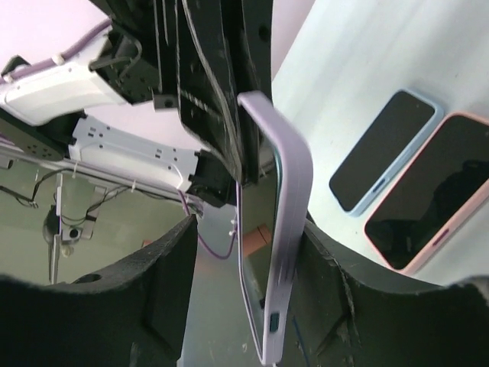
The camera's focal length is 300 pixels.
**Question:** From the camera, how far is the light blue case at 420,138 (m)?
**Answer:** 0.297m.

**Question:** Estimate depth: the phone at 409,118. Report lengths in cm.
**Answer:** 31.5cm.

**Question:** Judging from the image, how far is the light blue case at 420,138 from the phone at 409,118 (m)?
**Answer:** 0.030m.

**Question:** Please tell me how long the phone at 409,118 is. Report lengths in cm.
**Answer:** 14.8cm.

